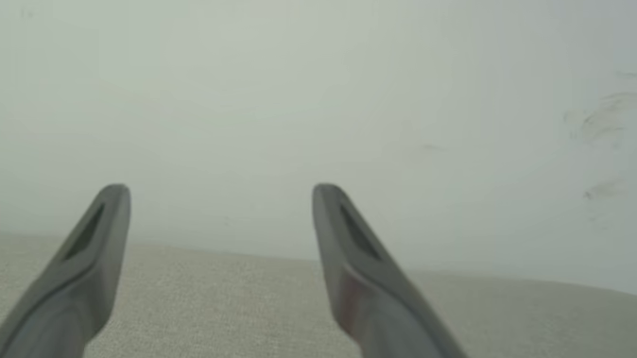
Pixel (346, 114) appears at a camera distance of 62.3cm.
From the viewpoint of this photo, pixel (312, 279) is 46.5cm away.
The camera sees pixel (45, 175) at a depth of 67.0cm.
The estimated depth of pixel (603, 56) from the camera is 58.8cm.
Measured point to point, pixel (389, 172) and pixel (603, 56) are 26.6cm apart.
Pixel (54, 117) is at a depth of 63.5cm.
The distance between the lens and pixel (389, 172) is 65.0cm.
